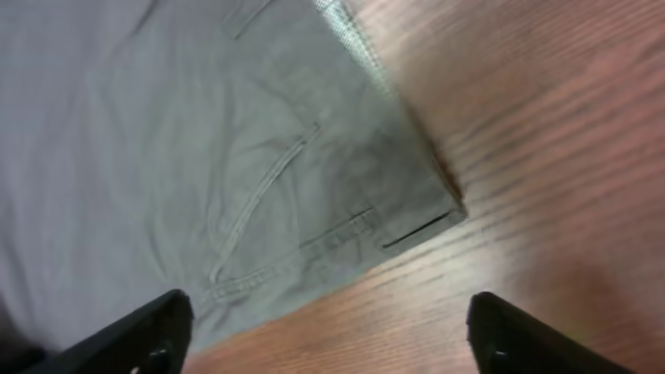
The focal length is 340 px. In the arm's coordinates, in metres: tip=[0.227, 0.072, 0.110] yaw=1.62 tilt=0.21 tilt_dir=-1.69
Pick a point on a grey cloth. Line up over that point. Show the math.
Grey cloth: pixel (218, 169)
Going straight down, the gripper lands at: (371, 167)
Gap right in the image: about -0.104 m
Gap up in the image: about -0.010 m
Image right, in the arm's axes = (cos(yaw), sin(yaw)) = (cos(1.62), sin(1.62)) = (-0.049, 0.999)
Image up, in the arm's axes = (-sin(yaw), cos(yaw)) = (-0.999, -0.049)
Move = gap right * image right + gap up * image up = -0.104 * (-0.049, 0.999) + (-0.010) * (-0.999, -0.049) = (0.015, -0.103) m
Goal = tip + move = (0.227, 0.072) + (0.015, -0.103) = (0.242, -0.031) m
Distance to move = sqrt(0.015^2 + (-0.103)^2) = 0.104 m
Lined up already (within 0.02 m)? 0.104 >= 0.02, so no
